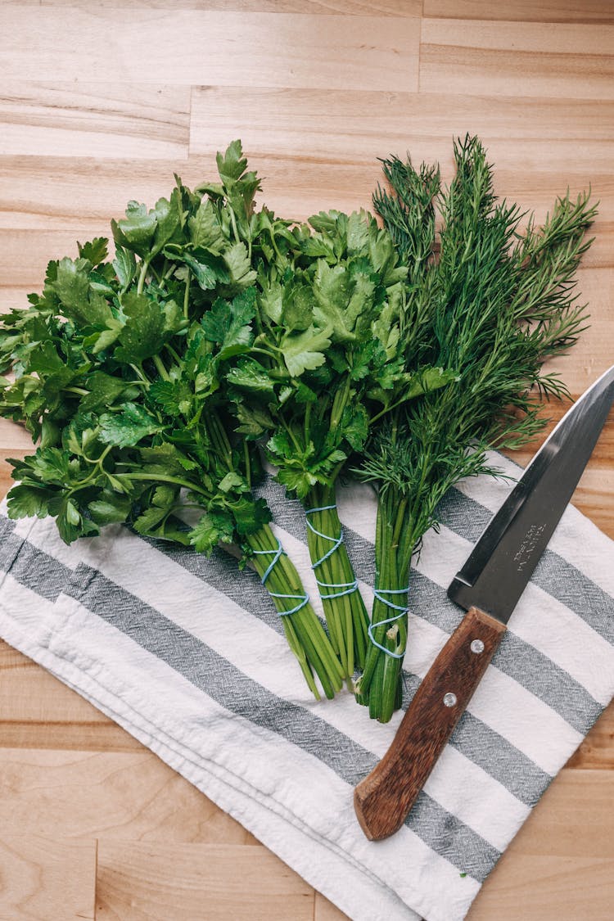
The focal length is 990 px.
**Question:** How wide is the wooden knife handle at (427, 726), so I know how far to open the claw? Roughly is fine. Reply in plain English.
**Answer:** I'd put it at 23 mm.

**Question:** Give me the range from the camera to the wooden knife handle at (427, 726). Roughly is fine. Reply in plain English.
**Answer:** 469 mm, roughly.

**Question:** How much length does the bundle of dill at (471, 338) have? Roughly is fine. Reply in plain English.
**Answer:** Maybe 276 mm.

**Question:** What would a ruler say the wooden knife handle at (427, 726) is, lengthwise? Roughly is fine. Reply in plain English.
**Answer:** It's 119 mm long.

